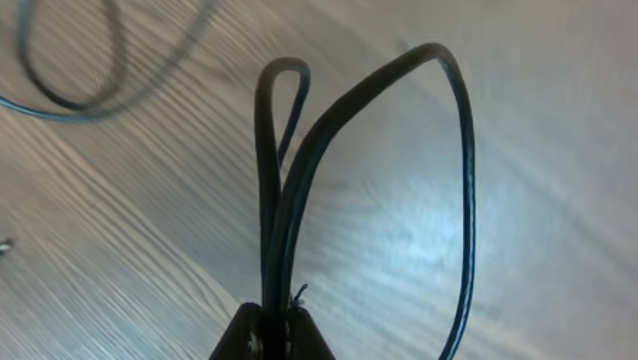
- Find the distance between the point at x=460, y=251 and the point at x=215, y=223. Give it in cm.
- I'd say 18.7 centimetres.
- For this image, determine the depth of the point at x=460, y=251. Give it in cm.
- 36.4 centimetres, roughly.
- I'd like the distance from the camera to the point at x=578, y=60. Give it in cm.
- About 37.0 centimetres from the camera.
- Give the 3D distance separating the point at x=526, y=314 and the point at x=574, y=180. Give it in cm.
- Straight line: 10.8 centimetres.
